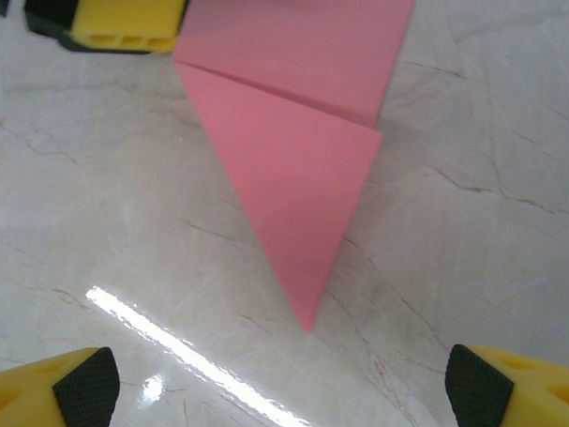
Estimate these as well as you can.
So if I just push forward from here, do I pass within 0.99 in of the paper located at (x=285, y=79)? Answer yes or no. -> no
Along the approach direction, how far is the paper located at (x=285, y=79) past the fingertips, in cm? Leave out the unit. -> 12.5
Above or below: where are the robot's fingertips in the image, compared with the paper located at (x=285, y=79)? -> below
